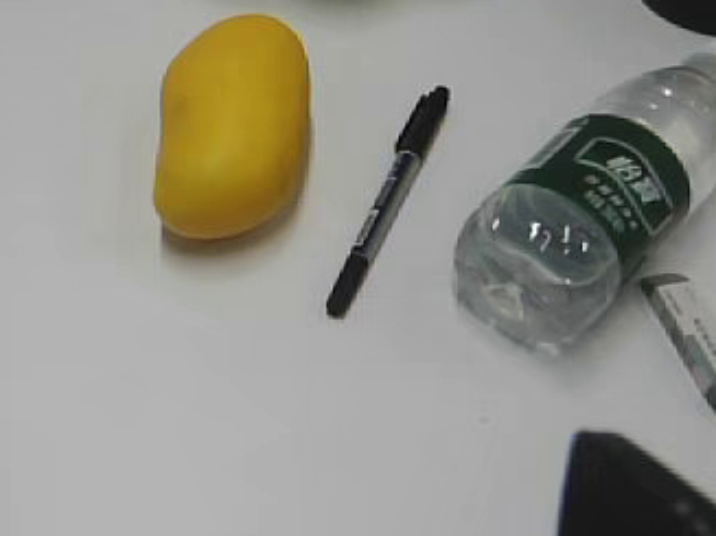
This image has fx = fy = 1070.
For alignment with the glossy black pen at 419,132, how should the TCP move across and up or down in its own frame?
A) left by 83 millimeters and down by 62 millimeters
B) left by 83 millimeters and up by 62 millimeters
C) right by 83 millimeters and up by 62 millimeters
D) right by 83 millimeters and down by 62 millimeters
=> D)
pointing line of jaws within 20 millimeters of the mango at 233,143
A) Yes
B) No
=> B)
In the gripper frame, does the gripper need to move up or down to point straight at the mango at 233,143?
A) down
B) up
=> A)
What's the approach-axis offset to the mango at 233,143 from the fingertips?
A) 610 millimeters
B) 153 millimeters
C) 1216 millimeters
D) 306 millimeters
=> D)
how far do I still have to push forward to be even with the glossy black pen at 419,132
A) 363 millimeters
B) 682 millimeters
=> A)
